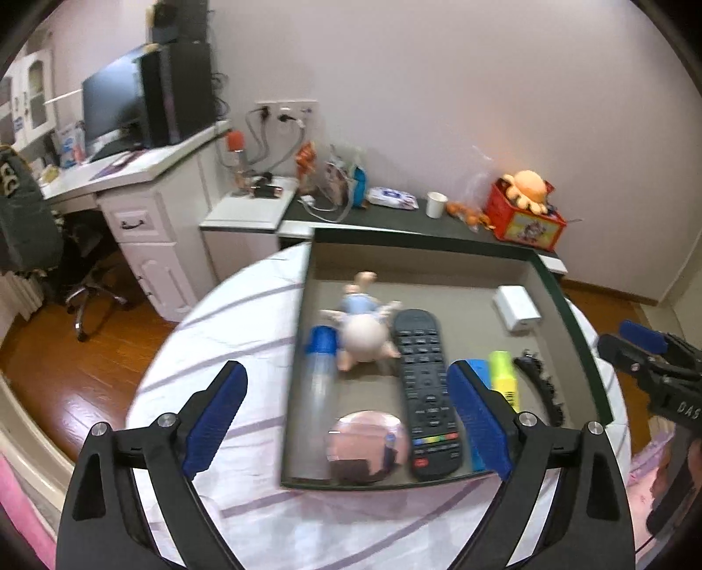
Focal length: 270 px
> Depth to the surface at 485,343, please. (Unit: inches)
9.8 in from the camera.
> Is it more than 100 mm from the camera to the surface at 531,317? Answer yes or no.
yes
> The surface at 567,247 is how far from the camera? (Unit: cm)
It's 116.5 cm away.
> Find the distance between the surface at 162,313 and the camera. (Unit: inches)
It's roughly 40.0 in from the lens.
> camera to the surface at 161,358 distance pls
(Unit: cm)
21.9 cm from the camera.
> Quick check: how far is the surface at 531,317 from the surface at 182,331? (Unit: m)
That's roughly 0.377 m.
